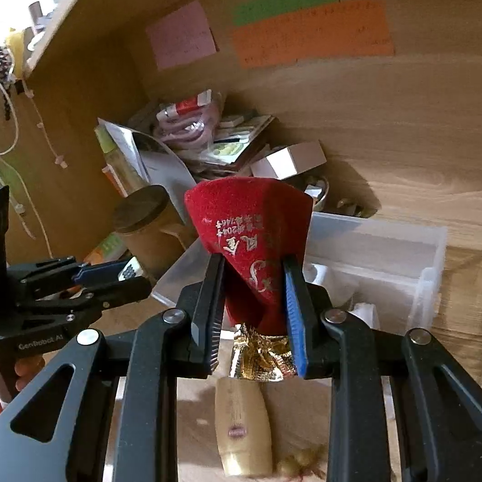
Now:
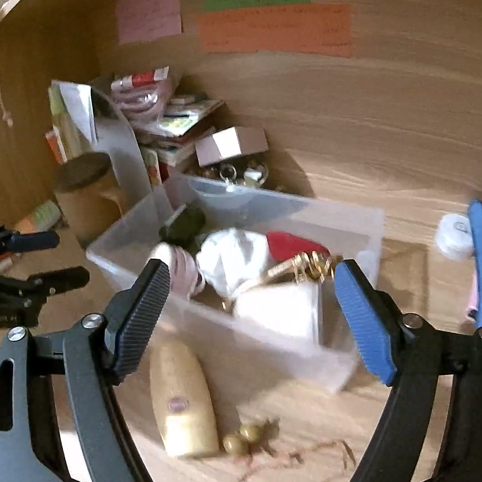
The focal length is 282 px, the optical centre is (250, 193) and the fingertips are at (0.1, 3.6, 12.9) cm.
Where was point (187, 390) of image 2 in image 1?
[247, 418]
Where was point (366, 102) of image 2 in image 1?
[418, 102]
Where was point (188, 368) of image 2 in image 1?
[250, 398]
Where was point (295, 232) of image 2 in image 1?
[358, 252]
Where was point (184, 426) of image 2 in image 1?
[243, 451]
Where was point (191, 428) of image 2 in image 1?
[248, 453]
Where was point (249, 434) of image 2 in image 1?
[302, 458]
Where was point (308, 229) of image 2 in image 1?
[371, 248]
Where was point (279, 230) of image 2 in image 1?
[341, 250]
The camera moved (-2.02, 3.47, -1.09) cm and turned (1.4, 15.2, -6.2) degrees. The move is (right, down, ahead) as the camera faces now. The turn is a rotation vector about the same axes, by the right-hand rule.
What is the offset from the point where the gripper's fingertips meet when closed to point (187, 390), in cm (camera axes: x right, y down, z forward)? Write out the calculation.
In image 1: (247, 418)
Lens distortion: too large to triangulate
Depth ≈ 17.6 cm
Right of the camera ≈ -4.9 cm
Down from the camera ≈ 15.2 cm
Offset = (right, down, depth) - fingertips = (-4.9, 15.2, 17.6) - (0.1, 3.6, 12.9) = (-5.0, 11.6, 4.7) cm
Between the fingers? no
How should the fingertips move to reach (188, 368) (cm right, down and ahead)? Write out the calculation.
In image 1: (250, 398)
Lens distortion: too large to triangulate
Depth ≈ 19.5 cm
Right of the camera ≈ -5.1 cm
Down from the camera ≈ 14.3 cm
Offset = (right, down, depth) - fingertips = (-5.1, 14.3, 19.5) - (0.1, 3.6, 12.9) = (-5.2, 10.7, 6.6) cm
Between the fingers? no
